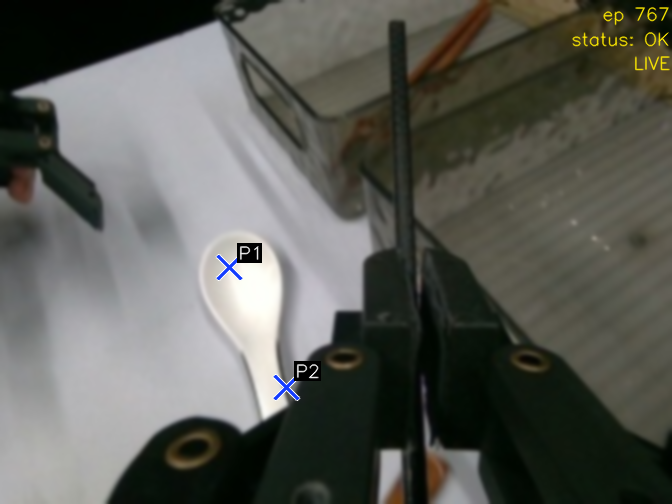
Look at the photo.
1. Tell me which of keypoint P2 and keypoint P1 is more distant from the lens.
keypoint P1
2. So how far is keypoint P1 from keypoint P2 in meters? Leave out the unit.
0.077
